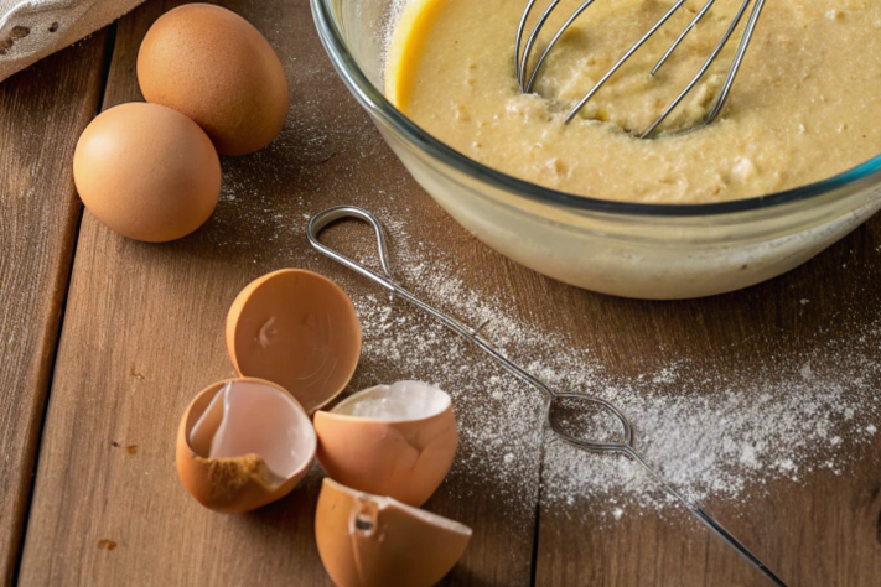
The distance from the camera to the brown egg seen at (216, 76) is 0.709 meters.
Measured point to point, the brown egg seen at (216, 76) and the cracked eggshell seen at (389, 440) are 0.148 meters apart.
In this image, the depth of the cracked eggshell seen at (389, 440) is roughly 0.619 meters.
